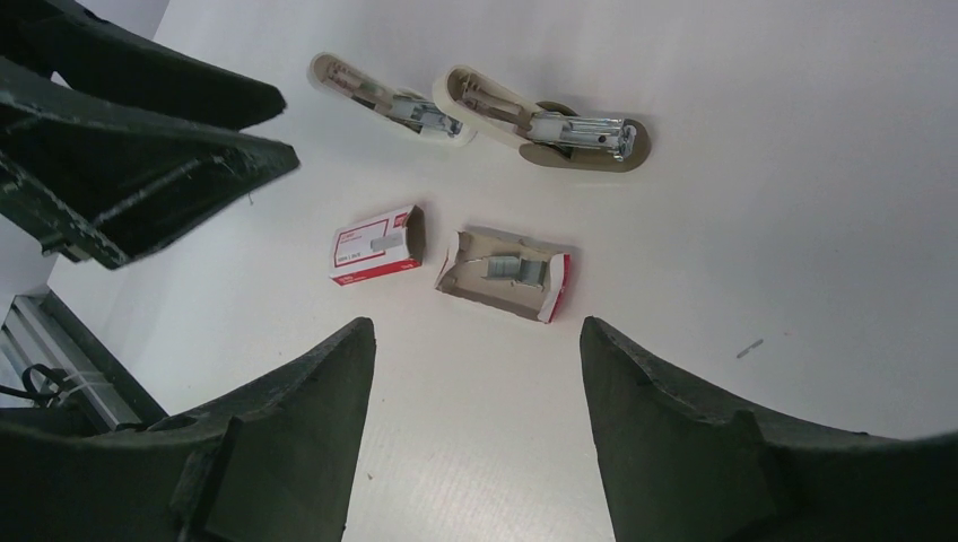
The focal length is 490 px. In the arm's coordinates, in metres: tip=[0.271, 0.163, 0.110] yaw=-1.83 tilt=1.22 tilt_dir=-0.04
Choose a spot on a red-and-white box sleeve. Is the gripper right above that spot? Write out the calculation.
Red-and-white box sleeve: at (377, 245)
Spot straight below the gripper: (592, 355)
Error right in the image ~ -0.127 m
Error up in the image ~ 0.074 m
Image right, in the arm's axes = (cos(yaw), sin(yaw)) = (cos(-1.83), sin(-1.83)) = (-0.256, -0.967)
Image up, in the arm's axes = (-sin(yaw), cos(yaw)) = (0.967, -0.256)
Move = error right * image right + error up * image up = -0.127 * (-0.256, -0.967) + 0.074 * (0.967, -0.256) = (0.104, 0.104) m
Goal = tip + move = (0.271, 0.163) + (0.104, 0.104) = (0.375, 0.267) m
Length of the move = sqrt(0.104**2 + 0.104**2) = 0.147 m
Lined up (within 0.02 m)? 0.147 >= 0.02, so no
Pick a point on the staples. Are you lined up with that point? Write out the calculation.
Staples: at (528, 271)
Spot straight below the gripper: (592, 355)
Error right in the image ~ -0.032 m
Error up in the image ~ 0.046 m
Image right, in the arm's axes = (cos(yaw), sin(yaw)) = (cos(-1.83), sin(-1.83)) = (-0.256, -0.967)
Image up, in the arm's axes = (-sin(yaw), cos(yaw)) = (0.967, -0.256)
Move = error right * image right + error up * image up = -0.032 * (-0.256, -0.967) + 0.046 * (0.967, -0.256) = (0.053, 0.019) m
Goal = tip + move = (0.271, 0.163) + (0.053, 0.019) = (0.324, 0.182) m
Length of the move = sqrt(0.053**2 + 0.019**2) = 0.056 m
Lined up (within 0.02 m)? 0.056 >= 0.02, so no
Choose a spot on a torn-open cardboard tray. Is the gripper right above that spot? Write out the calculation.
Torn-open cardboard tray: at (562, 288)
Spot straight below the gripper: (592, 355)
Error right in the image ~ -0.011 m
Error up in the image ~ 0.033 m
Image right, in the arm's axes = (cos(yaw), sin(yaw)) = (cos(-1.83), sin(-1.83)) = (-0.256, -0.967)
Image up, in the arm's axes = (-sin(yaw), cos(yaw)) = (0.967, -0.256)
Move = error right * image right + error up * image up = -0.011 * (-0.256, -0.967) + 0.033 * (0.967, -0.256) = (0.035, 0.002) m
Goal = tip + move = (0.271, 0.163) + (0.035, 0.002) = (0.306, 0.165) m
Length of the move = sqrt(0.035**2 + 0.002**2) = 0.035 m
Lined up (within 0.02 m)? 0.035 >= 0.02, so no
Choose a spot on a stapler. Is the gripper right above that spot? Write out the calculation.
Stapler: at (548, 122)
Spot straight below the gripper: (592, 355)
Error right in the image ~ -0.008 m
Error up in the image ~ 0.121 m
Image right, in the arm's axes = (cos(yaw), sin(yaw)) = (cos(-1.83), sin(-1.83)) = (-0.256, -0.967)
Image up, in the arm's axes = (-sin(yaw), cos(yaw)) = (0.967, -0.256)
Move = error right * image right + error up * image up = -0.008 * (-0.256, -0.967) + 0.121 * (0.967, -0.256) = (0.119, -0.023) m
Goal = tip + move = (0.271, 0.163) + (0.119, -0.023) = (0.390, 0.140) m
Length of the move = sqrt(0.119**2 + (-0.023)**2) = 0.121 m
Lined up (within 0.02 m)? 0.121 >= 0.02, so no
